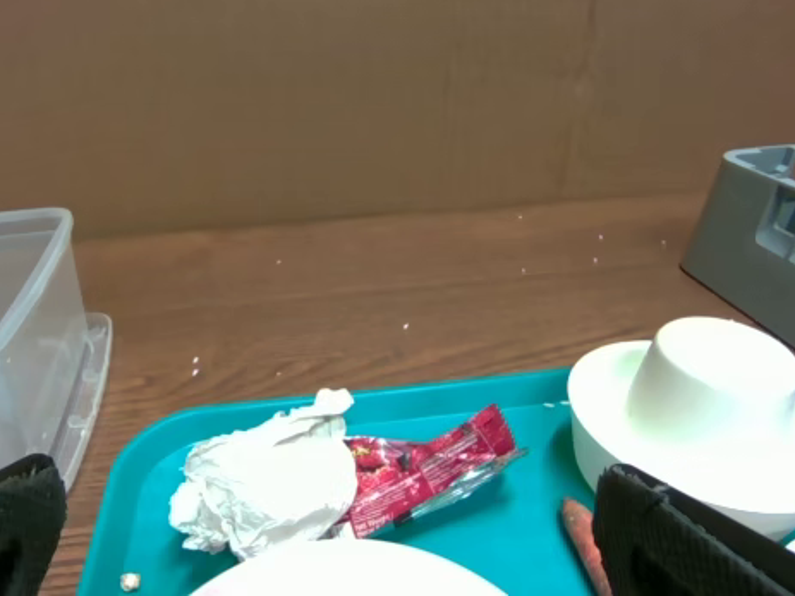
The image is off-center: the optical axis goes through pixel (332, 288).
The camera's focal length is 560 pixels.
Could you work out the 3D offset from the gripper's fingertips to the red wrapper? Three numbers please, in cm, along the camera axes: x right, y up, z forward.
(4.4, -6.1, 18.5)
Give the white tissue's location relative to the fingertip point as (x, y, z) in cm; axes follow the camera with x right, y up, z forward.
(-2.8, -5.8, 15.6)
